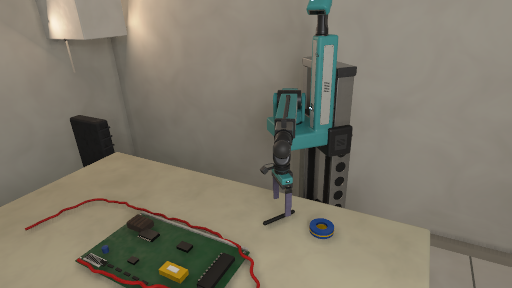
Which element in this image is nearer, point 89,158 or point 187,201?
point 187,201

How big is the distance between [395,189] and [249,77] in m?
1.445

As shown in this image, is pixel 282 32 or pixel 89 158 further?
pixel 89 158

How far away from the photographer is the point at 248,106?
8.788ft

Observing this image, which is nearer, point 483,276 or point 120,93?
point 483,276

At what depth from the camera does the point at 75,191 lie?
1652 mm

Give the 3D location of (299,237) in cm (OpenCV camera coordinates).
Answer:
(17.8, 38.2, 126.5)

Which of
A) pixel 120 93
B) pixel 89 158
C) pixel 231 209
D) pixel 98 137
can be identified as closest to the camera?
pixel 231 209

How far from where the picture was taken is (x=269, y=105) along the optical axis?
8.458ft

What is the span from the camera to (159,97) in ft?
10.297

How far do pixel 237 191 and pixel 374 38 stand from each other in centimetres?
134.8

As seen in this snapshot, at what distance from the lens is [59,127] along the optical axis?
2.838 metres

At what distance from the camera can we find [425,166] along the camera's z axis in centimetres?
217.6

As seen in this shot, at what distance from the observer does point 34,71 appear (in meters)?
2.581

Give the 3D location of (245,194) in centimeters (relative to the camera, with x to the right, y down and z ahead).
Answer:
(-5.3, 25.6, 157.0)

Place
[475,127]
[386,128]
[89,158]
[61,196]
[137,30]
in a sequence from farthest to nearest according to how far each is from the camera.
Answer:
[137,30], [89,158], [386,128], [475,127], [61,196]

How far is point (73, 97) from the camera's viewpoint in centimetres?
290.9

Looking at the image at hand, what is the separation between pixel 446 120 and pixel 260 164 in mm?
1504

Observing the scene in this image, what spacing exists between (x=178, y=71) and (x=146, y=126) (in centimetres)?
84.5

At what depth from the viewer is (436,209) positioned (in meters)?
2.252

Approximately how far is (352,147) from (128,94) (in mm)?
2394

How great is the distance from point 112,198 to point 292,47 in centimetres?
159.0

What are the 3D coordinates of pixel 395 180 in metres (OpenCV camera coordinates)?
(1.044, 0.273, 2.314)
